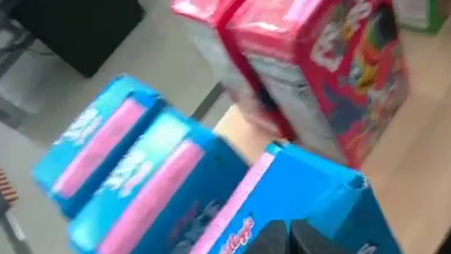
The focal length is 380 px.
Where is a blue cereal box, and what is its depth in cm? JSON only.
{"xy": [80, 161], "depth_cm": 17.3}
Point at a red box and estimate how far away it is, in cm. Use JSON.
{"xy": [313, 27], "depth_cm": 16.4}
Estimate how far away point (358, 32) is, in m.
0.189
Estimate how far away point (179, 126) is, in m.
0.156
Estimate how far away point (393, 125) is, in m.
0.254
